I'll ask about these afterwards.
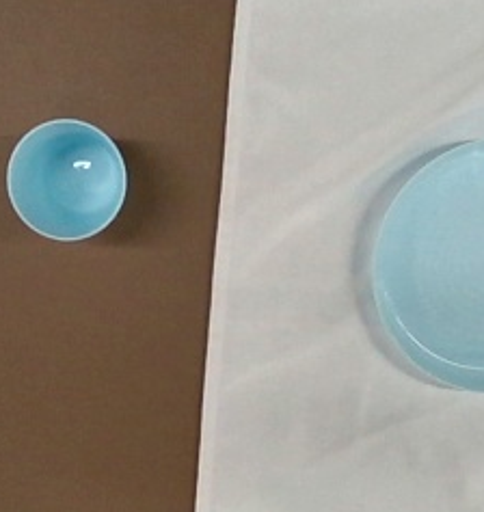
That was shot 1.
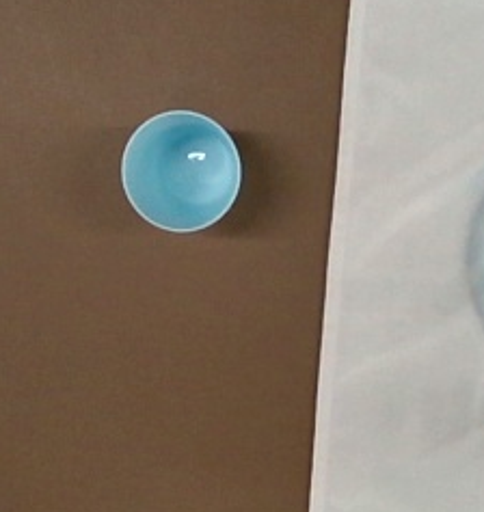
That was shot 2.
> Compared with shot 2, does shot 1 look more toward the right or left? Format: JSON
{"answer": "right"}
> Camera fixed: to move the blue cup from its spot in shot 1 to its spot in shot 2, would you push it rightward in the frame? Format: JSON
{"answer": "yes"}
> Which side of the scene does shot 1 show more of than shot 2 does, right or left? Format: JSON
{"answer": "right"}
